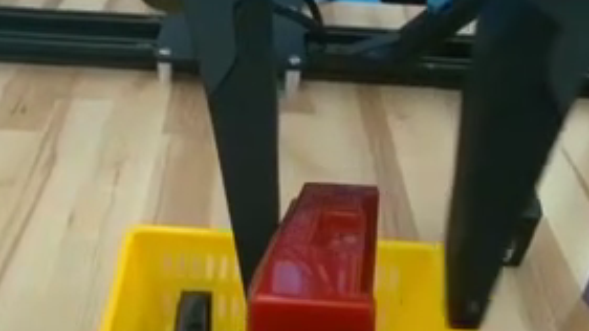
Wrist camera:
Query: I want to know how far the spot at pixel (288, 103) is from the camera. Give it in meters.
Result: Looks like 0.561 meters.
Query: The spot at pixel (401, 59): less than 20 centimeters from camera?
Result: No
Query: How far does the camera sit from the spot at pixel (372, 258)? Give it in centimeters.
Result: Depth: 9.7 centimeters.
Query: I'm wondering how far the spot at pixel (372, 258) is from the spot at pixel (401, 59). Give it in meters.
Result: Estimated: 0.517 meters.
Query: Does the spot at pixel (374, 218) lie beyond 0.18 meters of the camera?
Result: No
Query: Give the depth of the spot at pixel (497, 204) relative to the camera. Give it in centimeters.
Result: The depth is 11.2 centimeters.
